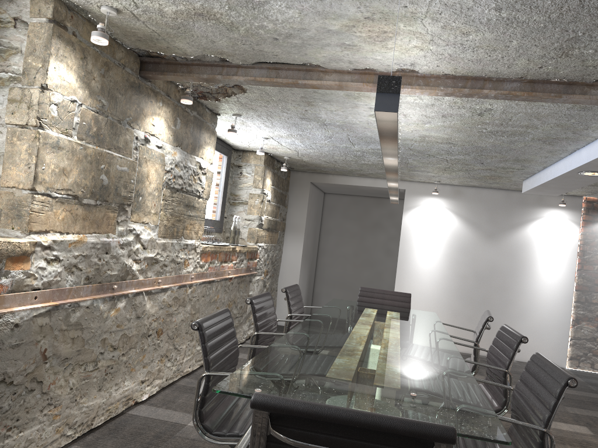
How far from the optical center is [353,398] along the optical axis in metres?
1.71

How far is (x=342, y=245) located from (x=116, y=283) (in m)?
5.72

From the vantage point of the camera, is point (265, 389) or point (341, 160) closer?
point (265, 389)

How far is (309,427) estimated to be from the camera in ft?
4.10

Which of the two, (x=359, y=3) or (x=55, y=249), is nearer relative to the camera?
(x=359, y=3)

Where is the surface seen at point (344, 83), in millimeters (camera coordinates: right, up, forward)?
(247, 755, 2785)

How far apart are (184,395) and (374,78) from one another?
2.54 m

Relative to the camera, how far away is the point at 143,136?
10.2 feet

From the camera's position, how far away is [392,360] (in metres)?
2.38

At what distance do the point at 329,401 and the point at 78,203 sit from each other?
165 centimetres

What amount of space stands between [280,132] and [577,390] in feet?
13.1

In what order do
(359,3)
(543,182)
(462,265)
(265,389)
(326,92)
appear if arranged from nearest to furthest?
1. (265,389)
2. (359,3)
3. (326,92)
4. (543,182)
5. (462,265)

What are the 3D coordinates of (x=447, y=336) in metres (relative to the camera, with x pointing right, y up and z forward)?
(0.93, -0.71, 3.25)

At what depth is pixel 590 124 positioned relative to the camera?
3.30 meters

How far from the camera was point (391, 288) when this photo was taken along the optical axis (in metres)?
8.21

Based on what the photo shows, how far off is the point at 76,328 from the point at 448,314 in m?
5.14

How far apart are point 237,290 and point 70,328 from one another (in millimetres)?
2760

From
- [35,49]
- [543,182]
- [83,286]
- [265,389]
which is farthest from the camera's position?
[543,182]

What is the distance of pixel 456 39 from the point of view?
7.35ft

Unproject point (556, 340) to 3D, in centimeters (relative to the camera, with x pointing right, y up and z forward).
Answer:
(321, -145, 646)

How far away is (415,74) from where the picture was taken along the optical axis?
2733 millimetres

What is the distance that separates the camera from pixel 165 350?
374 centimetres

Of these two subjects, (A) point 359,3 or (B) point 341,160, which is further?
(B) point 341,160
